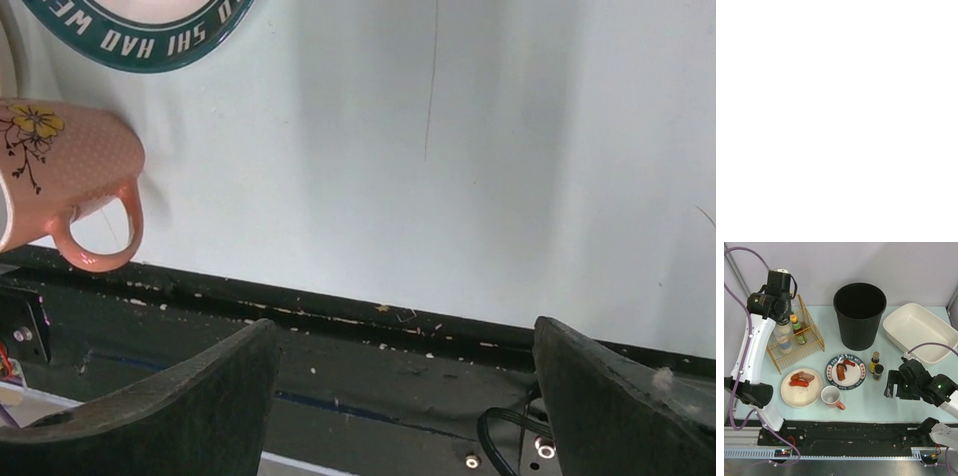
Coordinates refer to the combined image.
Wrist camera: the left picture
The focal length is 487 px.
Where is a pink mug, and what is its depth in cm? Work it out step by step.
Location: (31, 169)
Opposite edges: (27, 242), (38, 99)
Apparent span = √((38 − 27)² + (242 − 99)²) = 143 px
Real span ≈ 7.9 cm
Distance from the camera = focal length × real span ÷ apparent span = 487 × 7.9 ÷ 143 = 26.9 cm
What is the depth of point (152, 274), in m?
0.386
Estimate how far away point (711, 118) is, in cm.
22.5
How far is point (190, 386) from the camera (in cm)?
9.2
